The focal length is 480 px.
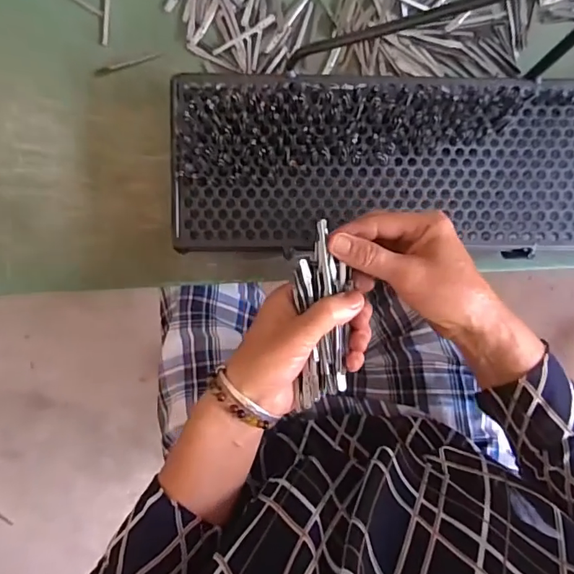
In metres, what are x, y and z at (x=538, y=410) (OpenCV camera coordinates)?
(0.183, 0.090, 0.334)

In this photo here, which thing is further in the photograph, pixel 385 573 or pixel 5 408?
pixel 5 408

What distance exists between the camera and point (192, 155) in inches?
15.89

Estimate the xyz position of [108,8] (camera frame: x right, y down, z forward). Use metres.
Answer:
(-0.169, -0.266, 0.478)

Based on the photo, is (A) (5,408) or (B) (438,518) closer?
(B) (438,518)

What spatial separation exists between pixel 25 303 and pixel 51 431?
12.18 inches

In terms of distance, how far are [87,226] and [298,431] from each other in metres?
0.28

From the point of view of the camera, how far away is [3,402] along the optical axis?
3.669 feet

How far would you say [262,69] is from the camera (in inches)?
18.41

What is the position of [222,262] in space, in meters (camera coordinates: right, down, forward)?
(-0.060, -0.023, 0.469)

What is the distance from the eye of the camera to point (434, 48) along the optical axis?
0.46 m

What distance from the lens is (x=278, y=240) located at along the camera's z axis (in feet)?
1.34

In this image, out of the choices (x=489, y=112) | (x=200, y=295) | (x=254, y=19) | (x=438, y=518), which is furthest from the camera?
(x=200, y=295)

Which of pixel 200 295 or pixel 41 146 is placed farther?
pixel 200 295

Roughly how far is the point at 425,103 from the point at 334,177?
0.311 ft

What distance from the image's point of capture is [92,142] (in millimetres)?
478

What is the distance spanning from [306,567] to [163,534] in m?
0.12

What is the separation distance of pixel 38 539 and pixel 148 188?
103.7cm

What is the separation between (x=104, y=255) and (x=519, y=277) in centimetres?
94.7

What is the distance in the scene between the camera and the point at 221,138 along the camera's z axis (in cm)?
40.3

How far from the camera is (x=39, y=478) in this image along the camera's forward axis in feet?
3.74

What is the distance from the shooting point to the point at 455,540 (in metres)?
0.29

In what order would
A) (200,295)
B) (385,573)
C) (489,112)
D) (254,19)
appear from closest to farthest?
1. (385,573)
2. (489,112)
3. (254,19)
4. (200,295)
